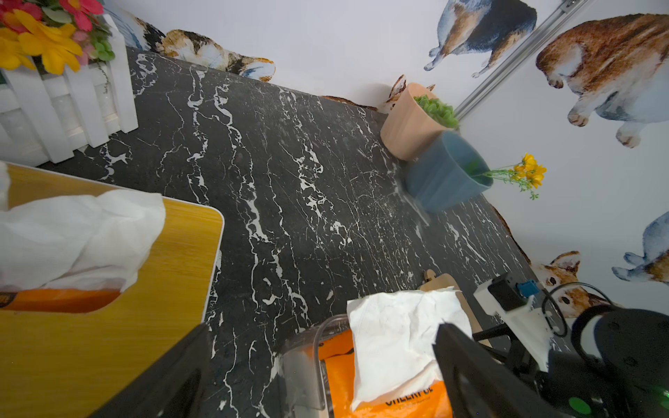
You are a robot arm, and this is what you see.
distance the spot at pixel (231,179) and the spot at pixel (438,95)
A) 1209 mm
B) 3811 mm
C) 2146 mm
D) 681 mm
Answer: D) 681 mm
Estimate how far from the lens the spot at pixel (523,103) is.
A) 308 mm
B) 671 mm
C) 1462 mm
D) 3185 mm
Answer: B) 671 mm
Would you say the spot at pixel (438,95) is behind the spot at pixel (455,320), depth-wise, from the camera's view?
A) Yes
B) No
Answer: A) Yes
Does the camera see the spot at pixel (420,170) from a shorter distance than the spot at pixel (77,120)?
A) No
B) Yes
Answer: A) No
